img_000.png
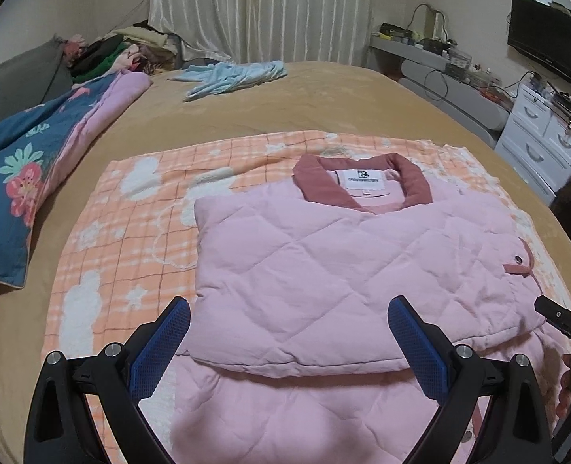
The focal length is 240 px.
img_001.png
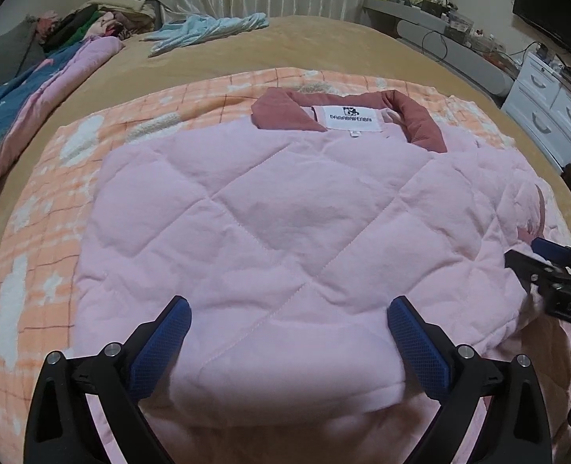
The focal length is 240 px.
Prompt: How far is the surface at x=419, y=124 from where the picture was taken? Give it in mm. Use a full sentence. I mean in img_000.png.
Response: The scene depth at the surface at x=419, y=124 is 658 mm.

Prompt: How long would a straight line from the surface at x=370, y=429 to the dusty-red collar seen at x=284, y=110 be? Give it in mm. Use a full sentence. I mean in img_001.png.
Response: The surface at x=370, y=429 and the dusty-red collar seen at x=284, y=110 are 278 mm apart.

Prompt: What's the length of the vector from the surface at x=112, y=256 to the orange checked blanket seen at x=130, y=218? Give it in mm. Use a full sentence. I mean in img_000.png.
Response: The vector from the surface at x=112, y=256 to the orange checked blanket seen at x=130, y=218 has a length of 77 mm.

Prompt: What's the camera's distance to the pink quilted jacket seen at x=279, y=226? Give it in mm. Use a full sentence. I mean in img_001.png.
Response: The camera is separated from the pink quilted jacket seen at x=279, y=226 by 120 mm.

